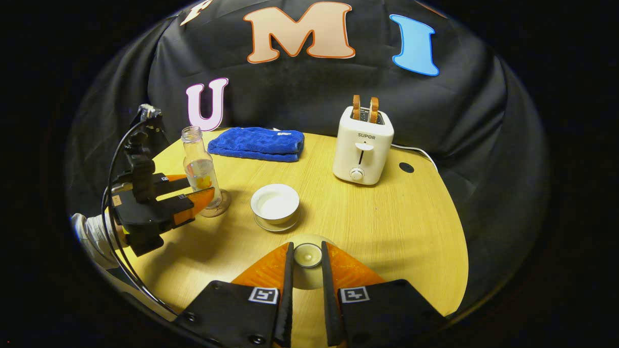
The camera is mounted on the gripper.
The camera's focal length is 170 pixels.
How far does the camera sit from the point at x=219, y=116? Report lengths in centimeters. 63.2 centimeters
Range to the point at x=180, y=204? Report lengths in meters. 0.191 meters
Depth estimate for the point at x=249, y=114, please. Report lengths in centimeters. 64.7 centimeters
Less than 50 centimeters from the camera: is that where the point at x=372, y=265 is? yes
